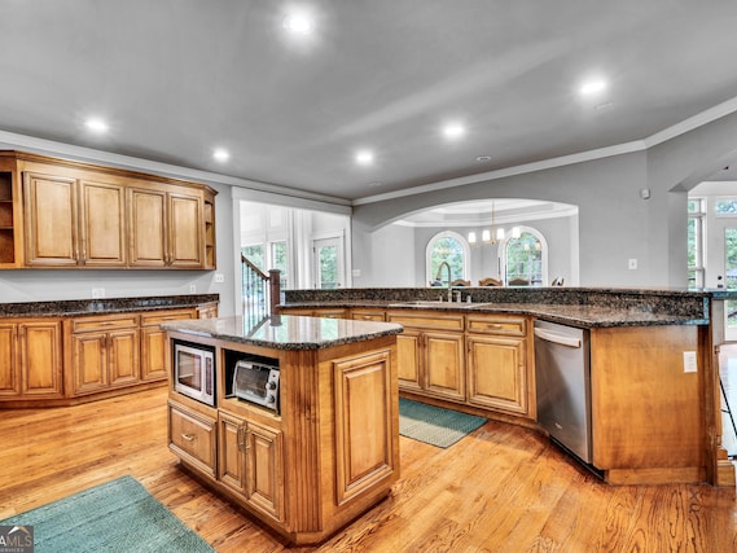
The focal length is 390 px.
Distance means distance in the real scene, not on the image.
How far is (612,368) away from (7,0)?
359 cm

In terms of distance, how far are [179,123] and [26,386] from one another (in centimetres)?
265

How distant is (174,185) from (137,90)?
5.82ft

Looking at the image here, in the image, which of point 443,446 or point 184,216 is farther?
point 184,216

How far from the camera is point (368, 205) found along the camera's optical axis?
21.4ft

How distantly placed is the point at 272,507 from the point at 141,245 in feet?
11.2

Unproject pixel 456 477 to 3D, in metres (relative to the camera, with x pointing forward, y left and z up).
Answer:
(2.22, -0.50, -1.14)

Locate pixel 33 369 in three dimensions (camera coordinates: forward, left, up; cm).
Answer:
(341, 293, -82)

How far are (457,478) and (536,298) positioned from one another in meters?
1.83

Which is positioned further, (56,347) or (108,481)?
(56,347)

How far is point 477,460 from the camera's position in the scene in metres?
2.43

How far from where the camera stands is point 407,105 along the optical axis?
3.06 meters

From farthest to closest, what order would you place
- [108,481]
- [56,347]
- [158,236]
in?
[158,236], [56,347], [108,481]

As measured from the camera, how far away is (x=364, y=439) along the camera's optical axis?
186 centimetres

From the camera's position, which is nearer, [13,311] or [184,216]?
[13,311]

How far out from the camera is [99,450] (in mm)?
2616

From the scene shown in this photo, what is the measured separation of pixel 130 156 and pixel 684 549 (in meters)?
5.16

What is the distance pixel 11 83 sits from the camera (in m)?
2.61

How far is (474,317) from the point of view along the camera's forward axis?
3.14 metres

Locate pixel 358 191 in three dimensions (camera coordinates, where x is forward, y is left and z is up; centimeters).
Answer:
(606, 16, 132)

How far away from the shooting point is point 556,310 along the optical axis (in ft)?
9.37

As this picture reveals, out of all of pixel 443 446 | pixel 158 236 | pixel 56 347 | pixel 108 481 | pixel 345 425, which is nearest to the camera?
pixel 345 425

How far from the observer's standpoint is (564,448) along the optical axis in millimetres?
2550
